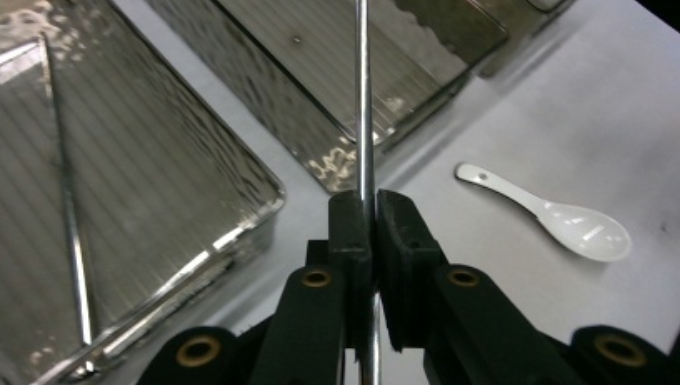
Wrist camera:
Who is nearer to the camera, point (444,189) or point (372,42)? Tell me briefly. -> Point (444,189) is nearer.
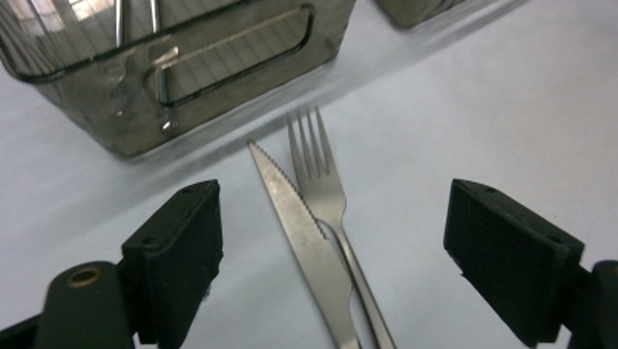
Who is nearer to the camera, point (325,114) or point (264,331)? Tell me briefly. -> Point (264,331) is nearer.
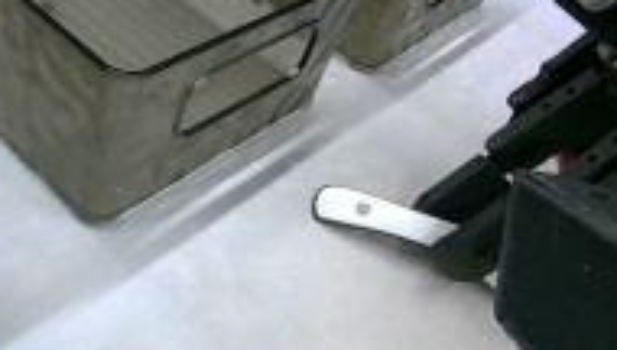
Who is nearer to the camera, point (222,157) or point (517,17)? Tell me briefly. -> Point (222,157) is nearer.
